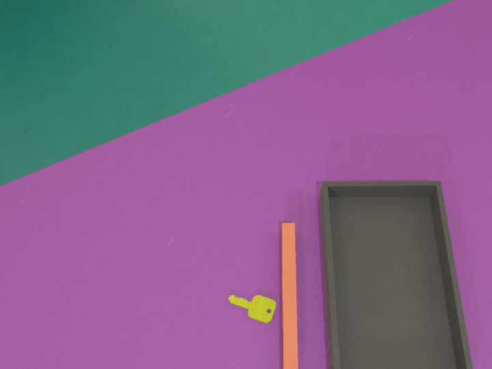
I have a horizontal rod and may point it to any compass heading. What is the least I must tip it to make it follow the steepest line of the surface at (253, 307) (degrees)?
1

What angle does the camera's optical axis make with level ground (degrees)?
62

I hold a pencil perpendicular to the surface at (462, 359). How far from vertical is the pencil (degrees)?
88

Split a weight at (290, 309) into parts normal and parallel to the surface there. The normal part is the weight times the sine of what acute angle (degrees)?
90

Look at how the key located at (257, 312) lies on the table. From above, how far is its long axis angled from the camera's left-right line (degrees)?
20

